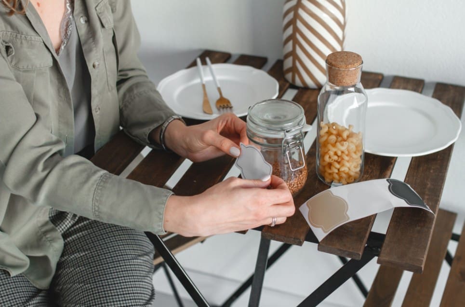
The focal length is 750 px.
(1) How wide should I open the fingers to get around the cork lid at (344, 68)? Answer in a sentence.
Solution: It measures about 0.2 ft.
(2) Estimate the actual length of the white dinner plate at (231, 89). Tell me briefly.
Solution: 0.9 ft end to end.
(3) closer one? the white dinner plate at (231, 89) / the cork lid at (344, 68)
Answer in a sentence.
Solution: That's the cork lid.
